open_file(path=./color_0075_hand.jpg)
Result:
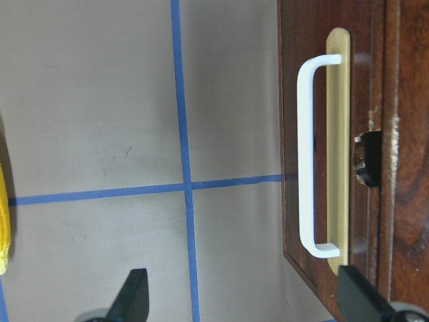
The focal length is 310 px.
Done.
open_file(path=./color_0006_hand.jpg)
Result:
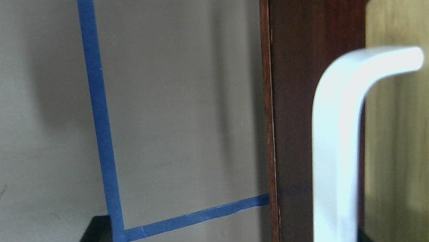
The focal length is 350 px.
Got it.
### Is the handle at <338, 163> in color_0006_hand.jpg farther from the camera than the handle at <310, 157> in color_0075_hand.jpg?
No

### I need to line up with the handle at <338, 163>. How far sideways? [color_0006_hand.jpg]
Right by 0.043 metres

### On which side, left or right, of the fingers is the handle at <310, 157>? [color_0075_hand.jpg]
Right

